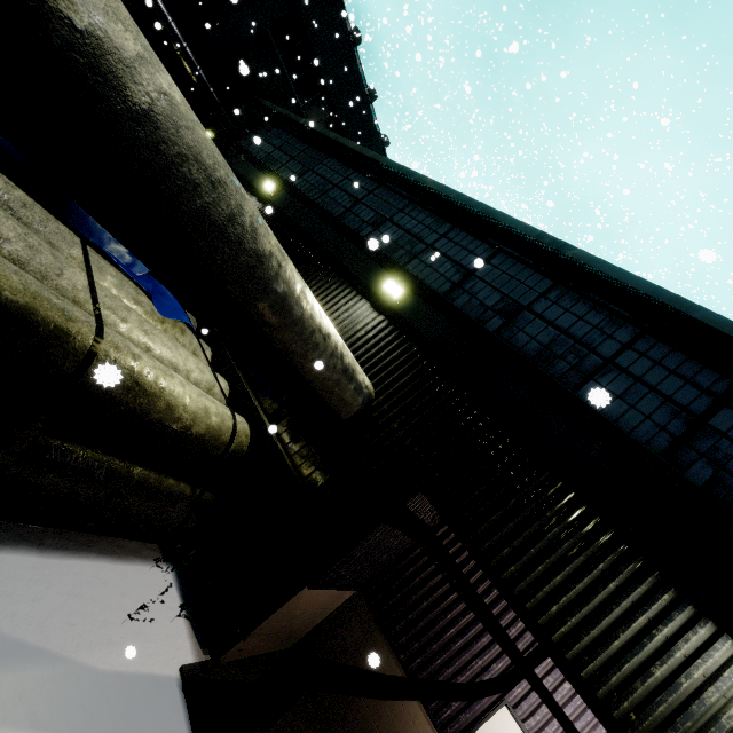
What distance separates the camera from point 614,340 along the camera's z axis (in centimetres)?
520

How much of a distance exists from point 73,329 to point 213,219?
2.02m

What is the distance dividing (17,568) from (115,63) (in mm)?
4320

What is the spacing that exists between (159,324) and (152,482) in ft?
9.08

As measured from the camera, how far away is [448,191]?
7.60m

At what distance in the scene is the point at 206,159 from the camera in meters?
2.61

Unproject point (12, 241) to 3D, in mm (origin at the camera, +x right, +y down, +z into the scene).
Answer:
(-3595, -1272, 3717)

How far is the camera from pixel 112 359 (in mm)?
3879

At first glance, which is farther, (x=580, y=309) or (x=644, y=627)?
(x=580, y=309)

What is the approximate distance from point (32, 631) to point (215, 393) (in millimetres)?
3588

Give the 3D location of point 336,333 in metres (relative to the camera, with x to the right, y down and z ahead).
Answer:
(-0.38, -0.41, 4.63)

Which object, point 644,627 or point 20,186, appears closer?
point 644,627

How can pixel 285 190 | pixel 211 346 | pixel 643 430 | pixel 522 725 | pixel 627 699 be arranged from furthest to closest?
pixel 285 190
pixel 211 346
pixel 522 725
pixel 643 430
pixel 627 699

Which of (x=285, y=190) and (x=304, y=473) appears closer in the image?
(x=304, y=473)

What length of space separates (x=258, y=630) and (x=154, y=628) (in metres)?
1.22

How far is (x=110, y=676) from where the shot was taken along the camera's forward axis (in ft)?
11.6

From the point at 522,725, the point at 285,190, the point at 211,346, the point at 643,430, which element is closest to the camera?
the point at 643,430

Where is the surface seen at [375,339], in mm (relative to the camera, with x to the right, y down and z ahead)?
(150, -470, 6406)

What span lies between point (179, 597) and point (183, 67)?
64.2 feet

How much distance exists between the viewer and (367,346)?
20.9 ft

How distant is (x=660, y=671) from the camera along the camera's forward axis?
132 inches

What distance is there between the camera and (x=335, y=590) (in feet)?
18.2

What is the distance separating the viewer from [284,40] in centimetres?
1795
